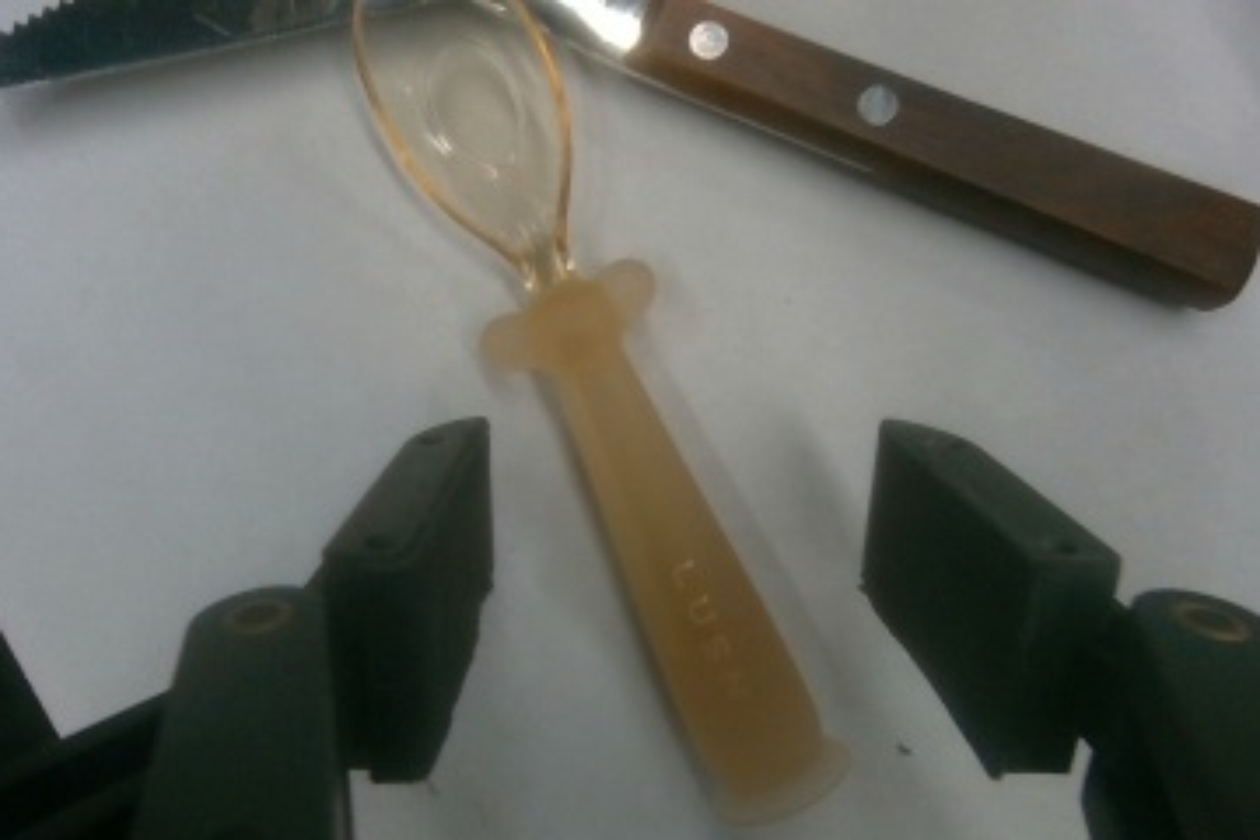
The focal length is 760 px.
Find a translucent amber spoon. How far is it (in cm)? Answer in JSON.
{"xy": [460, 78], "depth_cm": 12.0}
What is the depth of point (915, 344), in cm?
12.0
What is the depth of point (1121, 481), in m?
0.12
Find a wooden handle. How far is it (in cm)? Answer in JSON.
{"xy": [1156, 232], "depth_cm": 11.1}
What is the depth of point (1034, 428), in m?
0.12
